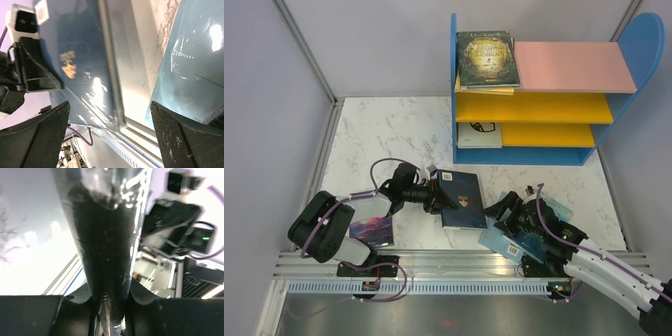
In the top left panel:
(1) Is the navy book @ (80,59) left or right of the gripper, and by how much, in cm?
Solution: Left by 3.5 centimetres
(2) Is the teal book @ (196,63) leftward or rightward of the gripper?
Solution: Right
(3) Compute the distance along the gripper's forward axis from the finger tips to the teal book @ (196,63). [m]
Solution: 0.025 metres
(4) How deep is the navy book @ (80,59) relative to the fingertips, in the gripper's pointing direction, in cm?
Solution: 5.2 centimetres
